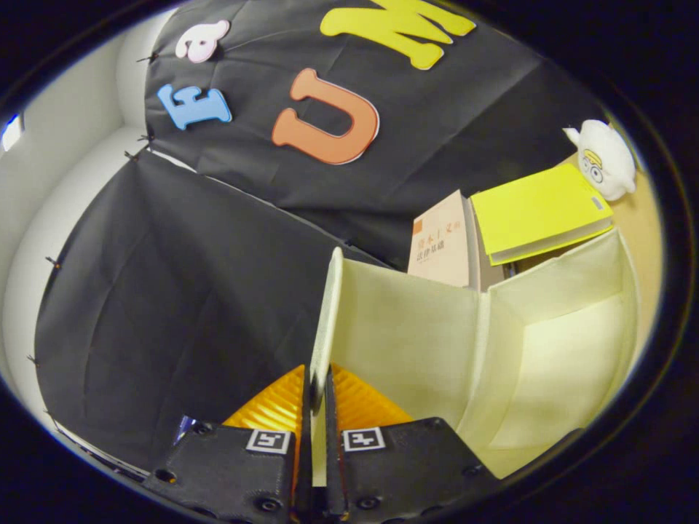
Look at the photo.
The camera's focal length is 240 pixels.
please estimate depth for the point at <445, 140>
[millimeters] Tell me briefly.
From the lens, the point at <445, 140> is about 464 mm away.
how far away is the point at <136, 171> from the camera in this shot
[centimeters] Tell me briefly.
The point at <136, 171> lies at roughly 60.3 cm from the camera.
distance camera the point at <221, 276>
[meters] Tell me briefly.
The range from the camera to the point at <221, 276> is 0.688 m.
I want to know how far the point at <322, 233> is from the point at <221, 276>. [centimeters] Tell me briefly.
The distance of the point at <322, 233> from the point at <221, 276> is about 40.8 cm.
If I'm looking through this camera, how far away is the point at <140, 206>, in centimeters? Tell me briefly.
Measured from the camera, the point at <140, 206> is 59.6 cm away.
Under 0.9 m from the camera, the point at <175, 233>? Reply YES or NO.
YES
